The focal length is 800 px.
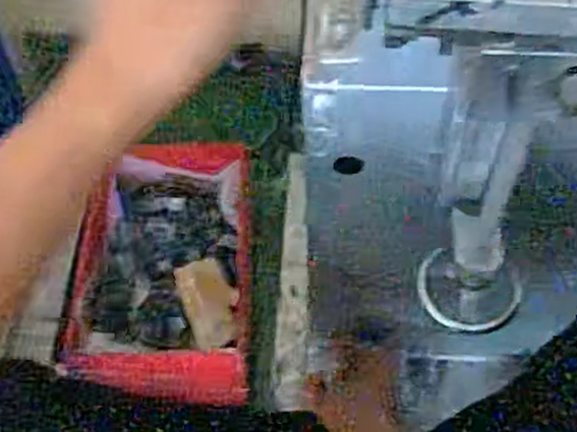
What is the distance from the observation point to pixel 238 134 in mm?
1253

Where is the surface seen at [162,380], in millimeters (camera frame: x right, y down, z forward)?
(-165, 215, 1041)

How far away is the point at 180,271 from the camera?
1197 mm

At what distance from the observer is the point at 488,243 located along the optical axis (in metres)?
0.687

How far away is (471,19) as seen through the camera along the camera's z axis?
38.7 cm

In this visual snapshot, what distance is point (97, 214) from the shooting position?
1217mm

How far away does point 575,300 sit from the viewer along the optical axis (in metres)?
0.698

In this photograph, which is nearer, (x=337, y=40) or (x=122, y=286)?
(x=337, y=40)

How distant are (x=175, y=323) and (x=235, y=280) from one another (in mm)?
108

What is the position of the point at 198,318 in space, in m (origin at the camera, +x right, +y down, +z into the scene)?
(-0.128, 0.147, 1.143)

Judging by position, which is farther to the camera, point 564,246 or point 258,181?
point 258,181

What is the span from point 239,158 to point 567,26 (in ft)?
2.930

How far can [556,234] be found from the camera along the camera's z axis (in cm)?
69.7

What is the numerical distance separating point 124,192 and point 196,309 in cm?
23.5

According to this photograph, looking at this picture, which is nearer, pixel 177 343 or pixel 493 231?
pixel 493 231

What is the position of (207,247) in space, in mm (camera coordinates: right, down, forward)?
(-124, 48, 1215)

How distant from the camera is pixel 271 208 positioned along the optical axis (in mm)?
1216

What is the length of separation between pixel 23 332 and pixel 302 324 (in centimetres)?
39.2

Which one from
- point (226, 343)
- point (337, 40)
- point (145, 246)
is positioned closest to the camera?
point (337, 40)

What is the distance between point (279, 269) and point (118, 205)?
0.905ft

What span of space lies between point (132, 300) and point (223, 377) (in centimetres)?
21.4

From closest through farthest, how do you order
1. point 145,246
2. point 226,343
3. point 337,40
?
point 337,40, point 226,343, point 145,246

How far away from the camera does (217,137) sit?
1.263m
